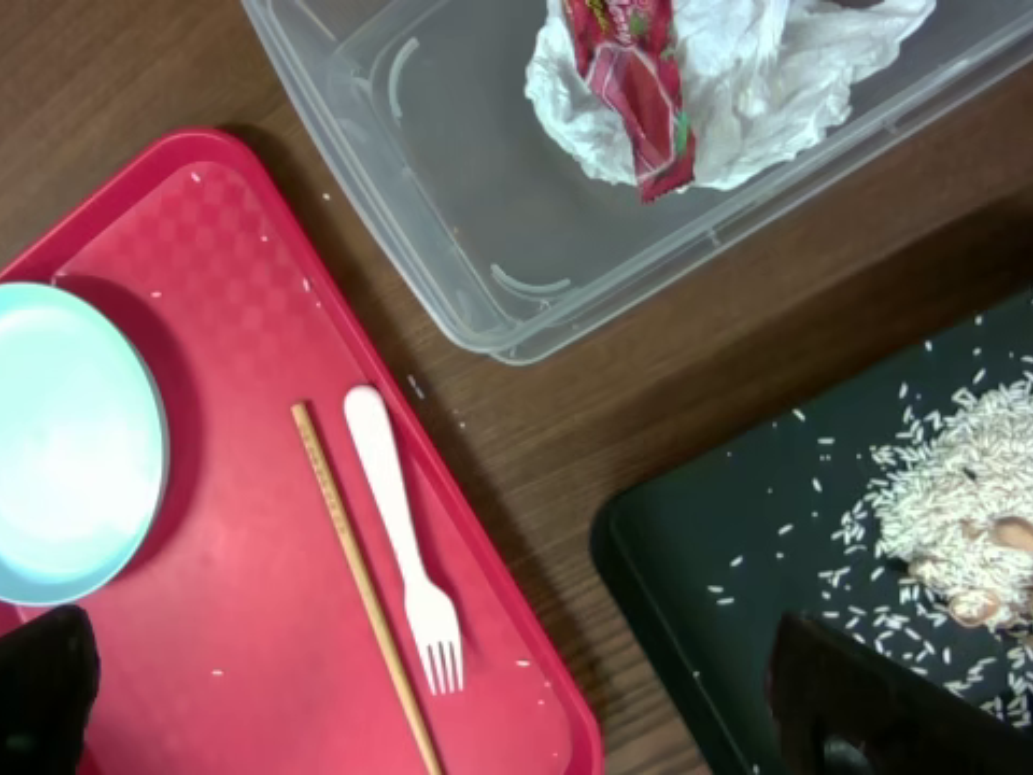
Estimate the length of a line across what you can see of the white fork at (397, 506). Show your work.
True size ≈ 16.4 cm
Edge pixels: (361, 386), (454, 690)
Size in the image = √((454 − 361)² + (690 − 386)²) = 318 px
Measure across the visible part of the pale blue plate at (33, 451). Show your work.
True size ≈ 18.5 cm
Edge pixels: (32, 285), (32, 603)
Size in the image = 603 − 285 = 318 px
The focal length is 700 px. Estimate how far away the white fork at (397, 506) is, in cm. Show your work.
Distance from the camera = focal length × true size ÷ size in the image = 700 × 16.4 ÷ 318 = 36.1 cm
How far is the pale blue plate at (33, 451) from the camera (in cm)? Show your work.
Distance from the camera = focal length × true size ÷ size in the image = 700 × 18.5 ÷ 318 = 40.7 cm
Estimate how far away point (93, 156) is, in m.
0.41
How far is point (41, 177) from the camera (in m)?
0.41
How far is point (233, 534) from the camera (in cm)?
38.8
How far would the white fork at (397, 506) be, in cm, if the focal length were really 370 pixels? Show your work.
Distance from the camera = focal length × true size ÷ size in the image = 370 × 16.4 ÷ 318 = 19.1 cm
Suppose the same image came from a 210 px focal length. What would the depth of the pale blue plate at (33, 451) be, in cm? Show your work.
Distance from the camera = focal length × true size ÷ size in the image = 210 × 18.5 ÷ 318 = 12.2 cm
